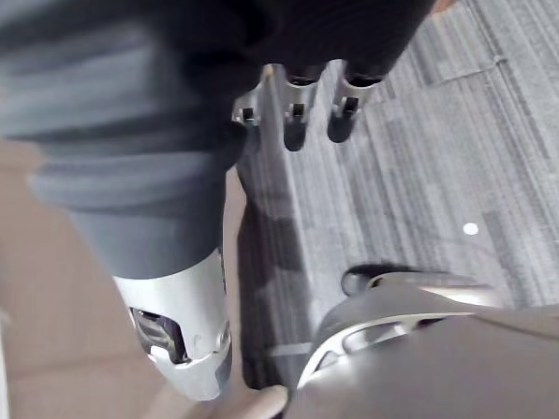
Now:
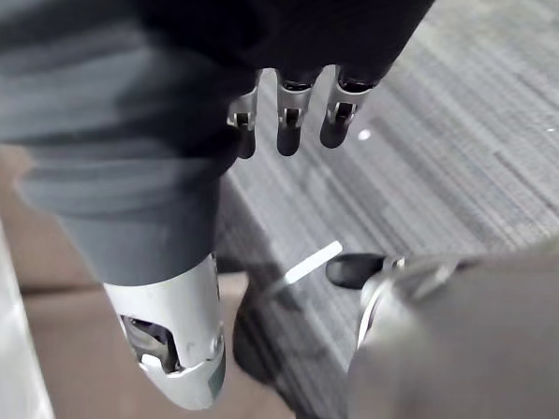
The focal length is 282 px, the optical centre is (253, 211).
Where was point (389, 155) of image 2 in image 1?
[498, 252]
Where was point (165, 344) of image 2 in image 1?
on the gripper
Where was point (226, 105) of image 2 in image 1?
on the gripper
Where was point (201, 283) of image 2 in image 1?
on the gripper
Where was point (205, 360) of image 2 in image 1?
on the gripper
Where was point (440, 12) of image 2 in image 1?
out of view
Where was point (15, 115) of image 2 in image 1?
on the gripper
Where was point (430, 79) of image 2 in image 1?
out of view
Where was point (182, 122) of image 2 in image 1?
on the gripper
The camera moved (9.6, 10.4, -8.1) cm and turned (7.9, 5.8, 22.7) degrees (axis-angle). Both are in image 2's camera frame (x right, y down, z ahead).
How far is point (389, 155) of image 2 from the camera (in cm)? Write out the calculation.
Match in image 1: (498, 252)
Lens distortion: small
With the camera's turn undone = (498, 252) rotated by (-7.9, -5.8, -22.7) degrees = (458, 200)
Disparity in x = 458 - 389 = 69 px
Pixels from centre = 458 - 253 = 205 px
Depth = (focal length * move right - pixels from centre * move ahead) / disparity = (282 * 9.6 - 205 * (-8.1)) / 69 = (2707.2 - (-1660.5)) / 69 = 4367.7 / 69 = 63.3 cm
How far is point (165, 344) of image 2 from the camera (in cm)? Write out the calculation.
Match in image 1: it moves with the camera, so can't triangulate
Depth: about 7.3 cm
